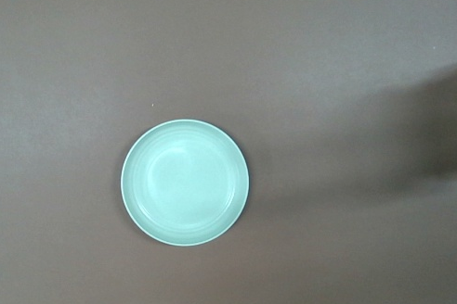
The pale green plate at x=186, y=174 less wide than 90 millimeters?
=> No
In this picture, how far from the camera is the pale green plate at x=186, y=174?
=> The camera is 541 millimeters from the pale green plate at x=186, y=174.
